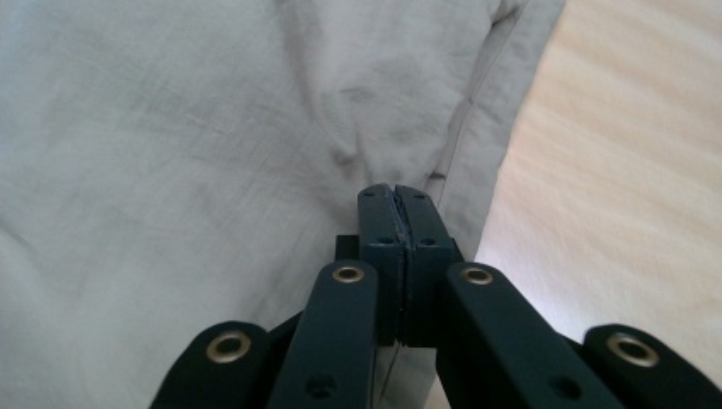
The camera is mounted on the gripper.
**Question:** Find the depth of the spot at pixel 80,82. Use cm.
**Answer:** That's 11.5 centimeters.

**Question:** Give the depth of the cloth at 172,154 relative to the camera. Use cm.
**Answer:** The cloth at 172,154 sits about 10.9 centimeters away.

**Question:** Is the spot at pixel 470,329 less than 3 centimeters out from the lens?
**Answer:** Nope.

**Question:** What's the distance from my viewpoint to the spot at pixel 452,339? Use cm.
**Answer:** I'd say 7.0 centimeters.

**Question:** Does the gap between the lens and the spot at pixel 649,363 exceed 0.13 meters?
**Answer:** Nope.

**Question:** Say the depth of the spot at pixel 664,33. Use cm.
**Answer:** That's 16.5 centimeters.

